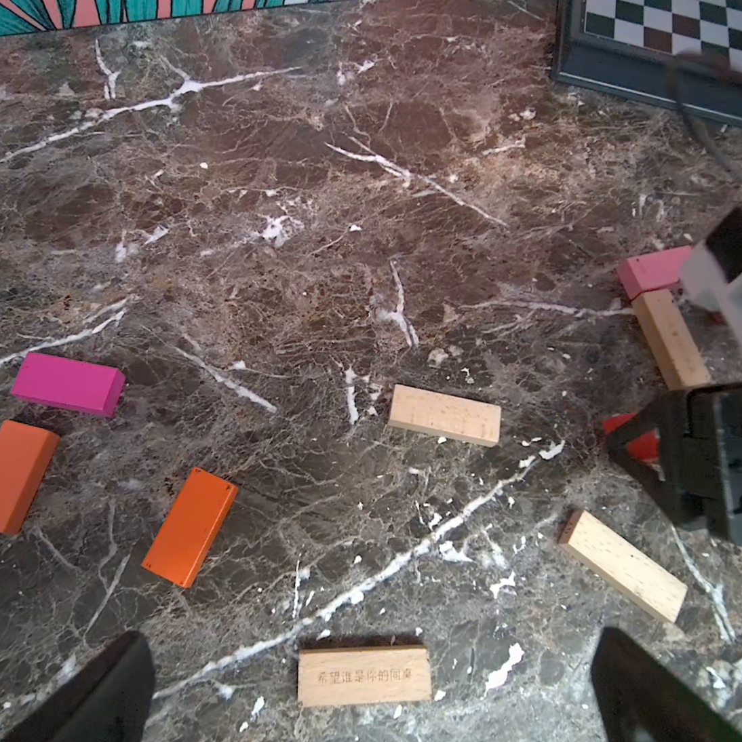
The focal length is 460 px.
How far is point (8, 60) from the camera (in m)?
0.400
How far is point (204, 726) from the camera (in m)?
0.254
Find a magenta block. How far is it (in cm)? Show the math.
Pixel: (68, 384)
Edges: (18, 373), (122, 395)
Span in the image = √((122 − 18)² + (395 − 373)²) = 106 px
True span ≈ 6.5 cm
Distance from the camera = focal length × true span ÷ span in the image = 460 × 6.5 ÷ 106 = 28.2 cm
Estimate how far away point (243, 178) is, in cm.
37.8
